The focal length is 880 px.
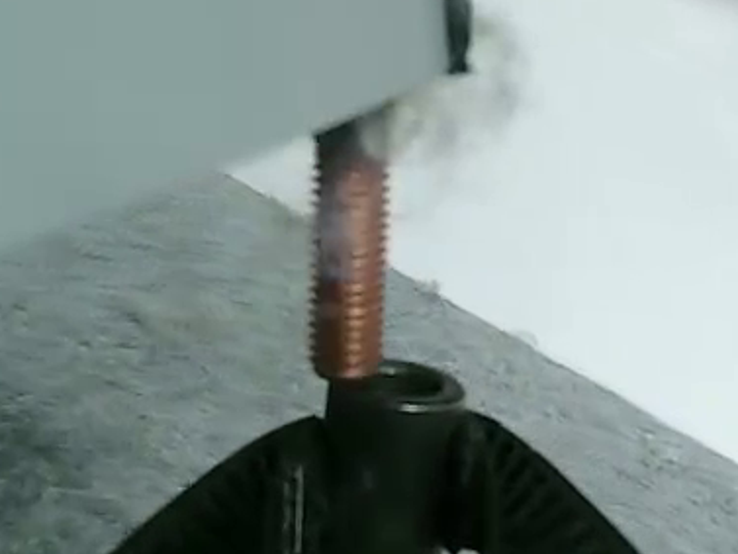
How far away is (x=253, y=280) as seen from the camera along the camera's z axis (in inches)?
17.40

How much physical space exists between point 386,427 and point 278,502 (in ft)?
0.057

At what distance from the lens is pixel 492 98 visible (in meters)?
0.460

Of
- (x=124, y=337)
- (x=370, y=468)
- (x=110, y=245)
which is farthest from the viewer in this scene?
(x=110, y=245)

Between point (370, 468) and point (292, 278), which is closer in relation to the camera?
point (370, 468)

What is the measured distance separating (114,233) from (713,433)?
0.313 m

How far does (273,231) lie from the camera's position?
1.657ft

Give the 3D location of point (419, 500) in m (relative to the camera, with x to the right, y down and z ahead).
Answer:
(0.007, 0.030, 0.120)

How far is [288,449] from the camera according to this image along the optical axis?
0.386ft

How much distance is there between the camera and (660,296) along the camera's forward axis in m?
0.433

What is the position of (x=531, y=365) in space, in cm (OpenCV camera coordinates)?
(8.4, 4.6, 45.4)

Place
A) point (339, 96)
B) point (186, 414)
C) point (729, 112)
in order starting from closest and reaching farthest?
point (339, 96), point (186, 414), point (729, 112)

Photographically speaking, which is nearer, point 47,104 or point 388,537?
point 47,104

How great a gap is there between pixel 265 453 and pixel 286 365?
0.877ft

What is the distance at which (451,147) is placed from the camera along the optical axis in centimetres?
47.9

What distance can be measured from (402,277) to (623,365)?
0.435ft

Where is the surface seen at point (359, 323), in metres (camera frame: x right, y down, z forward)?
(-0.001, 0.006, 0.112)

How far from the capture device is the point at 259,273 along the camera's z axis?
0.453 metres

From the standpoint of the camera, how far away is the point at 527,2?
439 mm

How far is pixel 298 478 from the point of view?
0.115 metres

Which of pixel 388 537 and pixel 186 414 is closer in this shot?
pixel 388 537

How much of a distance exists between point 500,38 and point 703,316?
0.174 meters

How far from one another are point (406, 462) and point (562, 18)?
360 millimetres
